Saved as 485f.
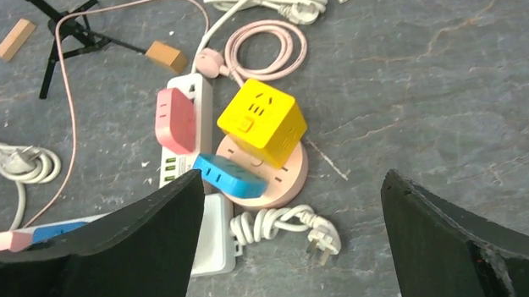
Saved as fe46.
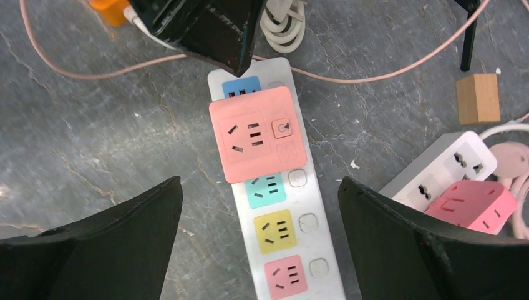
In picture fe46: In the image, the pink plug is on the right.
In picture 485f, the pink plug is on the left.
